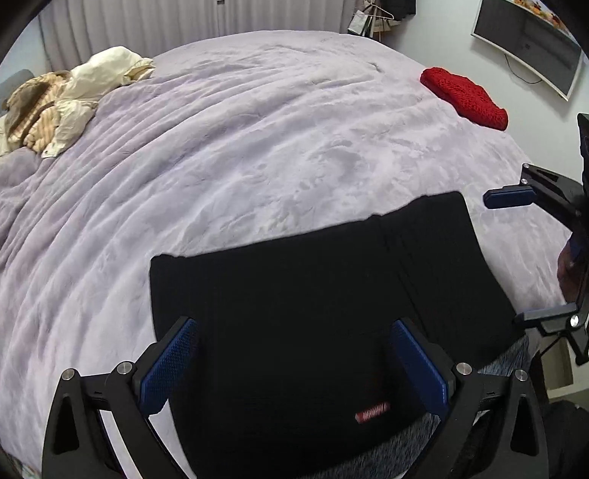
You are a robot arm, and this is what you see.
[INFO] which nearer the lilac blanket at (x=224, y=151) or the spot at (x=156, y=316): spot at (x=156, y=316)
